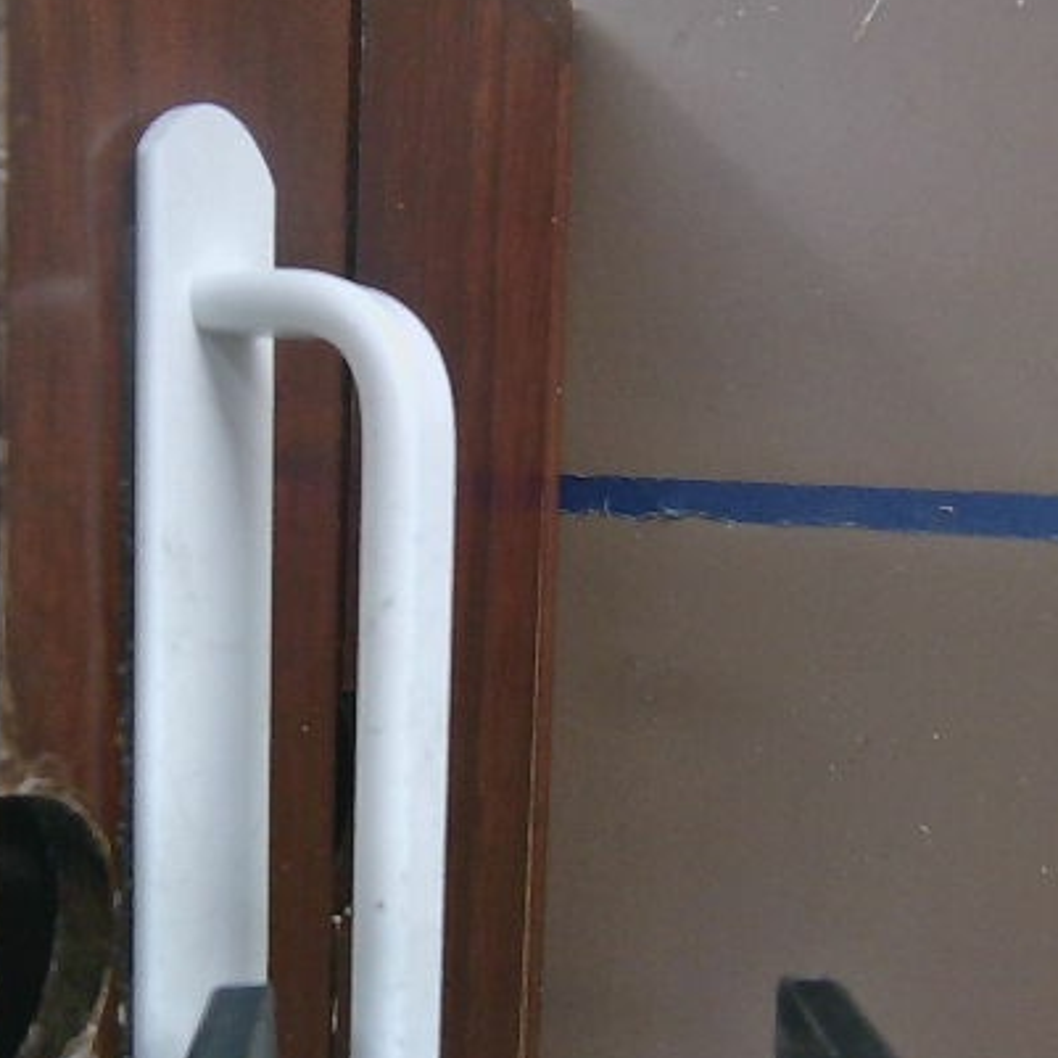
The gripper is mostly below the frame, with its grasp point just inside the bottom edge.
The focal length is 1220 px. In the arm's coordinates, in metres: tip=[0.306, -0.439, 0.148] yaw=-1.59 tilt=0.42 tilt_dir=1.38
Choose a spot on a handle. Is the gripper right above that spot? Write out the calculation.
Handle: at (217, 302)
Where the gripper would land: (734, 812)
Error right in the picture: about -0.032 m
Error up in the picture: about 0.096 m
Picture right, in the arm's axes = (cos(yaw), sin(yaw)) = (cos(-1.59), sin(-1.59)) = (-0.019, -1.000)
Picture up, in the arm's axes = (-sin(yaw), cos(yaw)) = (1.000, -0.019)
Move = error right * picture right + error up * picture up = -0.032 * (-0.019, -1.000) + 0.096 * (1.000, -0.019) = (0.097, 0.030) m
Goal = tip + move = (0.306, -0.439) + (0.097, 0.030) = (0.403, -0.409) m
Distance to move = sqrt(0.097^2 + 0.030^2) = 0.102 m
Lined up (within 0.02 m)? 0.102 >= 0.02, so no
